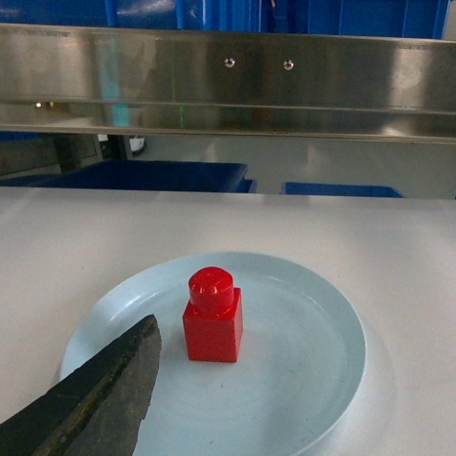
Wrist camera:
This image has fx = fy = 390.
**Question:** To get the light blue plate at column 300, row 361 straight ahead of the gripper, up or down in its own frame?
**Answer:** down

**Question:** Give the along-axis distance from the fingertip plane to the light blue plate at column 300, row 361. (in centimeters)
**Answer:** around 10.6 cm

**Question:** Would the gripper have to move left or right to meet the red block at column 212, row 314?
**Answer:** left

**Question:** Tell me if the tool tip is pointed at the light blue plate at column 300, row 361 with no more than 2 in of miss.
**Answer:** no

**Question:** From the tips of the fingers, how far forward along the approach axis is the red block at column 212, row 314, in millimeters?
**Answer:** around 107 mm

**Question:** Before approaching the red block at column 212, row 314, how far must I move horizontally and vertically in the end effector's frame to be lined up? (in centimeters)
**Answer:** left 5.5 cm, down 8.6 cm

